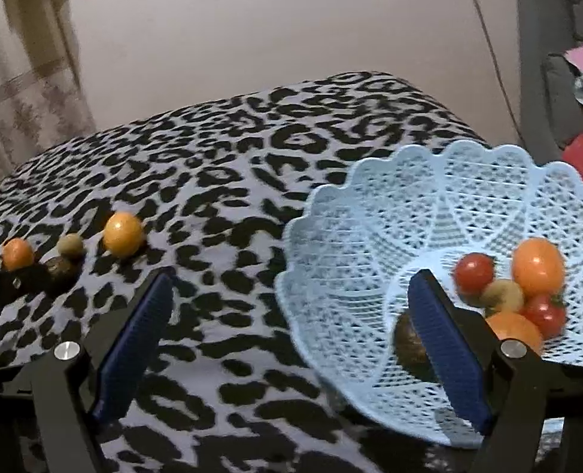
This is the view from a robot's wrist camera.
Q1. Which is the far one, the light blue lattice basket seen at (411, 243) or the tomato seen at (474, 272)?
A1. The light blue lattice basket sits farther back.

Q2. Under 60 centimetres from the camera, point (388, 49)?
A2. no

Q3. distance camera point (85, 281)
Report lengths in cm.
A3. I'd say 29.8 centimetres.

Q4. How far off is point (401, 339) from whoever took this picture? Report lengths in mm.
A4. I'd say 186 millimetres.

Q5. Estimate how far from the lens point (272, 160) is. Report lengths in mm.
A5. 388 millimetres or so.

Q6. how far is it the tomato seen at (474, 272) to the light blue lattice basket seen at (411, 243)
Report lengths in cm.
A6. approx 6.2 centimetres

